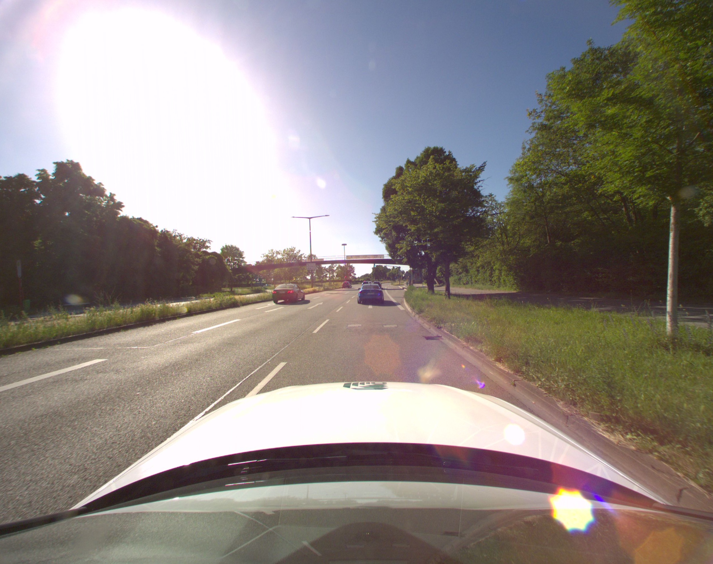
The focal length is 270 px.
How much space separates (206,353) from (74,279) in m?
30.5

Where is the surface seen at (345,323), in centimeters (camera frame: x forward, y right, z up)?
(1013, -61, -162)

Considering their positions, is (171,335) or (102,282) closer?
(171,335)

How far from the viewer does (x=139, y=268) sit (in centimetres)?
3030

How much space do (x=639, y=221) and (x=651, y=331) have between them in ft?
46.9

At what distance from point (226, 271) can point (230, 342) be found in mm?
48648

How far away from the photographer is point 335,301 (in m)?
21.9

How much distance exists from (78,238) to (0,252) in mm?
6299

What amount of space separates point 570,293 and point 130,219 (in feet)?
155

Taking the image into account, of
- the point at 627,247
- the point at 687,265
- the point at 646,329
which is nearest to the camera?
the point at 646,329

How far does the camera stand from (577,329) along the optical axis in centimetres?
588

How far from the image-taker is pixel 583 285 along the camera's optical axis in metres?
16.3

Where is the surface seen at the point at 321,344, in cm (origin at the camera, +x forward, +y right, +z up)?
(683, -103, -162)

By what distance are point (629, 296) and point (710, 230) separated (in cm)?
380

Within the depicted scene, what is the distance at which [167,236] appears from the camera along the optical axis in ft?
127

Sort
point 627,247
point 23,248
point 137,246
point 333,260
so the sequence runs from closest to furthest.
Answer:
point 627,247 < point 23,248 < point 137,246 < point 333,260

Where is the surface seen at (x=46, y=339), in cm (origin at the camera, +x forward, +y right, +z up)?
(702, -830, -153)

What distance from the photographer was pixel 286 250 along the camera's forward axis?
2713 inches

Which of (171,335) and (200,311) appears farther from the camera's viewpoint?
(200,311)

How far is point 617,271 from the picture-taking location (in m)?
13.6

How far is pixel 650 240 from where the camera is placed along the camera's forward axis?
38.4ft

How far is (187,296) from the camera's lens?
40899 millimetres

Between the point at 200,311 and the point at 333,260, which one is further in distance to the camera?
the point at 333,260
